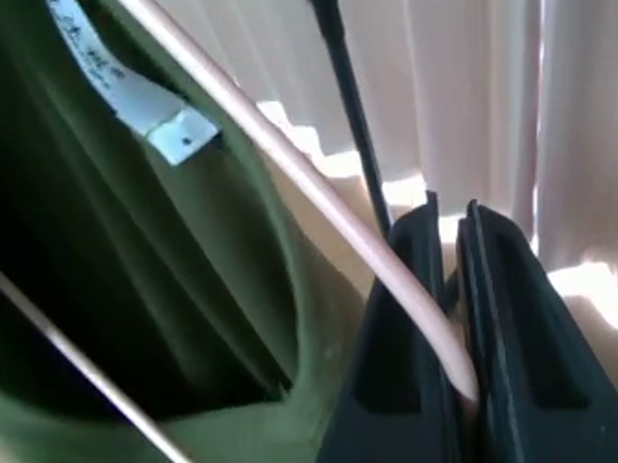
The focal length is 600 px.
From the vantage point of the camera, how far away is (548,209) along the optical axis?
0.967 meters

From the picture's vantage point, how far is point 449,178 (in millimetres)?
1065

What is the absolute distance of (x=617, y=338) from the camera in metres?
1.009

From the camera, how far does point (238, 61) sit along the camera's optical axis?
49.10 inches

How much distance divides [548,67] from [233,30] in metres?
0.641

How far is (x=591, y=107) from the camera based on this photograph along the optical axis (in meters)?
0.764

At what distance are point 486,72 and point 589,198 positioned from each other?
0.881 ft

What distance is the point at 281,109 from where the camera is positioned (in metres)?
1.304

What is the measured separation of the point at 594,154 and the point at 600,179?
0.059 m

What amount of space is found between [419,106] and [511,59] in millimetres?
179

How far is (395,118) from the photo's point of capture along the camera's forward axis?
1.081 meters

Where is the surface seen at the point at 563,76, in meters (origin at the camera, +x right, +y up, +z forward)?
(0.329, 0.202, 0.741)

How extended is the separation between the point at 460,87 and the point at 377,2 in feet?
0.559

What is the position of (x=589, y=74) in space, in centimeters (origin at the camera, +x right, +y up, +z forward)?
(35.7, 20.2, 72.6)

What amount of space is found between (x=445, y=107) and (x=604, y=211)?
1.017 ft

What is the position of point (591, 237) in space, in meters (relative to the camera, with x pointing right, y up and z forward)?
(0.491, -0.009, 0.984)

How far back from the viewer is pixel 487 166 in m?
1.009

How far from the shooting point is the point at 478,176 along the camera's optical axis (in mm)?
1030
